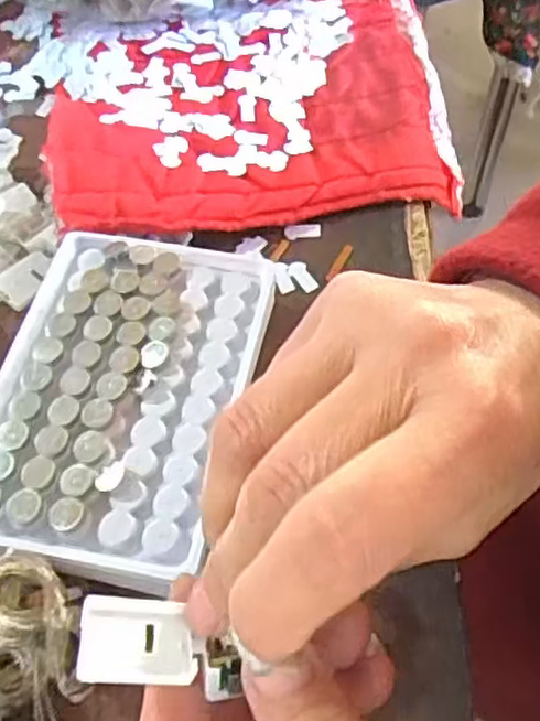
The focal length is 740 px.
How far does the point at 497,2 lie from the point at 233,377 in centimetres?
80.1

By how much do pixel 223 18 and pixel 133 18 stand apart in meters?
0.052

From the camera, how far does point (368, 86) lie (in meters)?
0.392

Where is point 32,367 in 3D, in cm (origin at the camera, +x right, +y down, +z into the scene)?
(-9.1, 0.1, 30.0)

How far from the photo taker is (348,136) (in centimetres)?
38.0

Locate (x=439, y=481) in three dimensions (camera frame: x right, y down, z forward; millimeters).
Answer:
(34, 23, 150)

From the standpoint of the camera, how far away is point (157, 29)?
16.54 inches

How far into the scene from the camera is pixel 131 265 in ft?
1.049

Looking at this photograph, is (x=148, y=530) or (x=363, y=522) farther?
(x=148, y=530)

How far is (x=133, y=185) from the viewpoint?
35.5 centimetres

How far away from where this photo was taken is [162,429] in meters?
0.293

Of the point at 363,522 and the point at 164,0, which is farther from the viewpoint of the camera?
the point at 164,0

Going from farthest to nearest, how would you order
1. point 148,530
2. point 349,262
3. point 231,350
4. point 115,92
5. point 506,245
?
point 115,92
point 349,262
point 231,350
point 148,530
point 506,245

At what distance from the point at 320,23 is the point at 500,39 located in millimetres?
586

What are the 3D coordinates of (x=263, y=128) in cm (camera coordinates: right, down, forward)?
(-0.4, -12.3, 38.3)

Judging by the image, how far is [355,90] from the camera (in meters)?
0.393

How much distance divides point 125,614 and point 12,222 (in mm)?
218

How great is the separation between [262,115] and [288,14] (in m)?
0.081

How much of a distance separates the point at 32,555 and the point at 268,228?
0.563 ft

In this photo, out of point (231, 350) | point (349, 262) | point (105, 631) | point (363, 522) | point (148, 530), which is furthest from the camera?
point (349, 262)

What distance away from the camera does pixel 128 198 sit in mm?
348

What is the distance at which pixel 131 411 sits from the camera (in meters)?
0.297

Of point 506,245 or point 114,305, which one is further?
point 114,305
